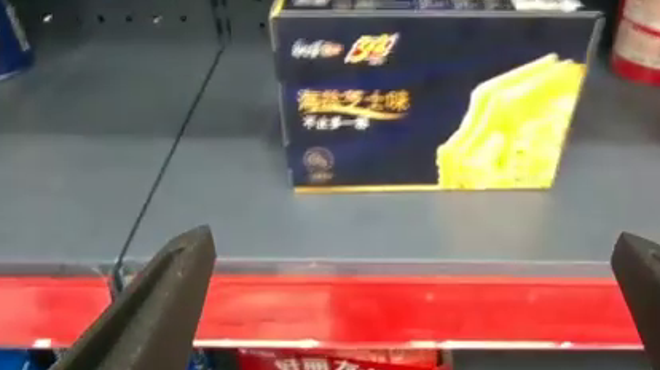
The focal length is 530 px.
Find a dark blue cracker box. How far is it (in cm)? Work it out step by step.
Location: (431, 78)
Opposite edges: (279, 92), (579, 92)
Apparent size = 579 − 279 = 300 px
True size ≈ 16.8 cm
Distance from the camera = focal length × true size / apparent size = 530 × 16.8 / 300 = 29.7 cm
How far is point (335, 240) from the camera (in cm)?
30.1
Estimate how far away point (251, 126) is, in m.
0.385
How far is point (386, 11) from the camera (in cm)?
26.4
